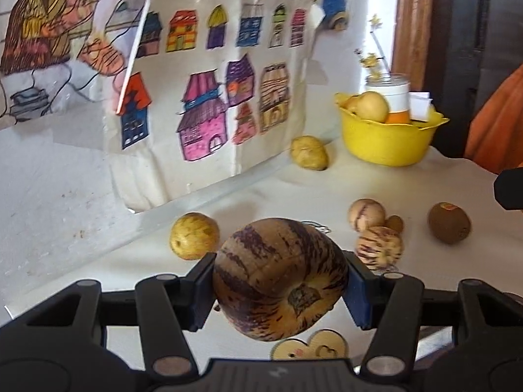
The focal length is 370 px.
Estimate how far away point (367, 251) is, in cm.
38.5
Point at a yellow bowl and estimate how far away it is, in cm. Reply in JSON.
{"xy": [393, 143], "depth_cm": 61.1}
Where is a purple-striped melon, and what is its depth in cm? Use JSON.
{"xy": [279, 274], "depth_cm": 11.8}
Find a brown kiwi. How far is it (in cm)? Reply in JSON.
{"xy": [448, 221], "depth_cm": 43.8}
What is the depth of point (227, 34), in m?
0.436
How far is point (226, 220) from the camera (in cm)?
48.1
